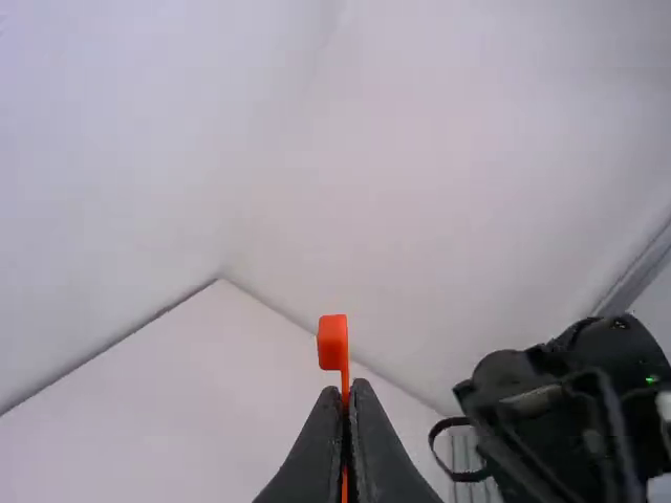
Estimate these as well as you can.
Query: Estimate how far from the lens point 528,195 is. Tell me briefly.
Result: The camera sees point 528,195 at a depth of 84.5 cm.
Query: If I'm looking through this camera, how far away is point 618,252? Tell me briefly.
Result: From where the picture was taken, point 618,252 is about 83.4 cm away.
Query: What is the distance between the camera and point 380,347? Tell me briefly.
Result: Point 380,347 appears at a camera distance of 101.0 cm.
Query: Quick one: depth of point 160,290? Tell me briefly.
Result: In this image, the depth of point 160,290 is roughly 79.0 cm.
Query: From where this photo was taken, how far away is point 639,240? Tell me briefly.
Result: From the lens, point 639,240 is about 81.9 cm away.
